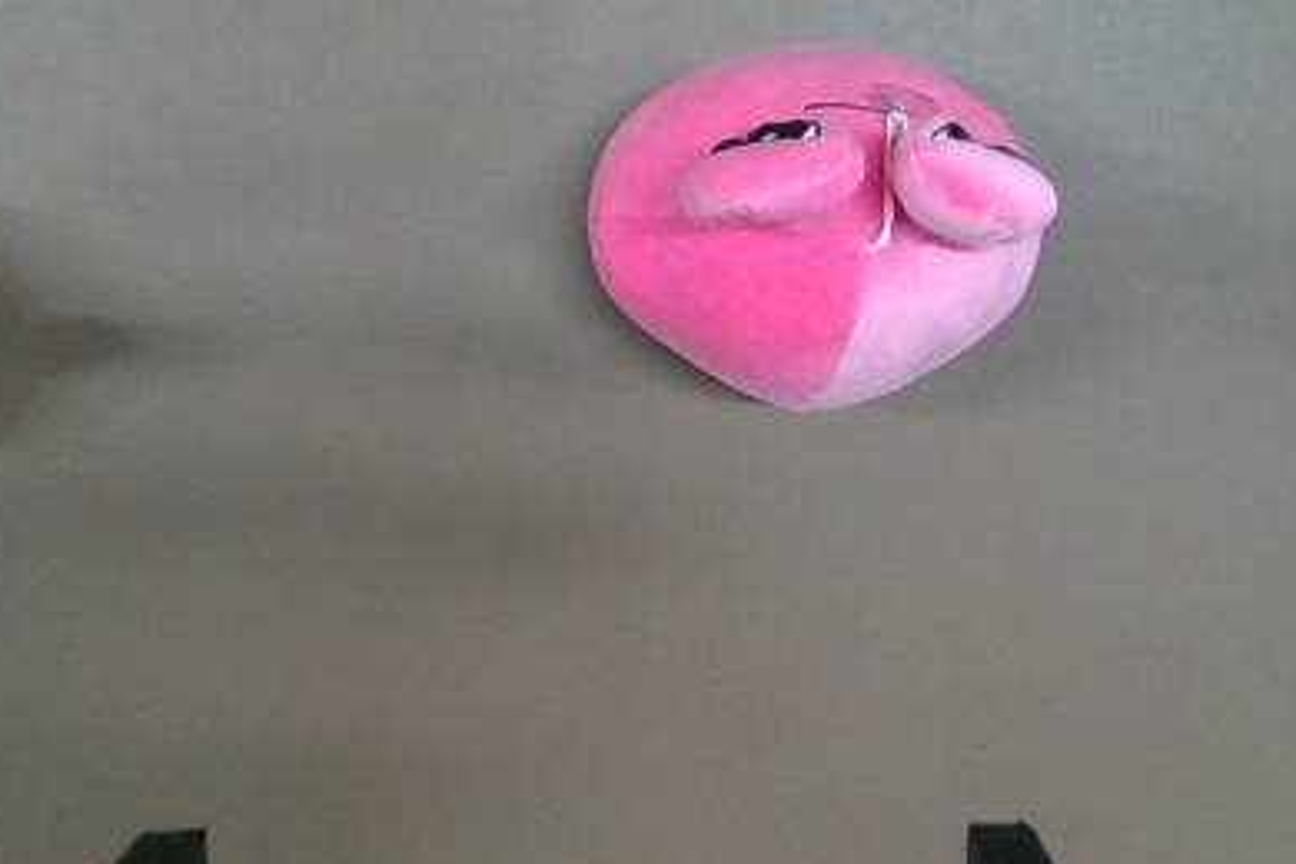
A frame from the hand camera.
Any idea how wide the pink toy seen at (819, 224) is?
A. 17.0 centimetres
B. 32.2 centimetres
A.
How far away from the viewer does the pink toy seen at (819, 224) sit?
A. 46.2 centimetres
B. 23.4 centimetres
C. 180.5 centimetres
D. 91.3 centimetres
A.
